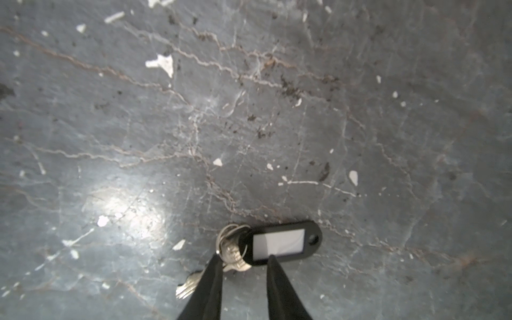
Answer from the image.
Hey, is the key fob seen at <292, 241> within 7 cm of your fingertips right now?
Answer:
Yes
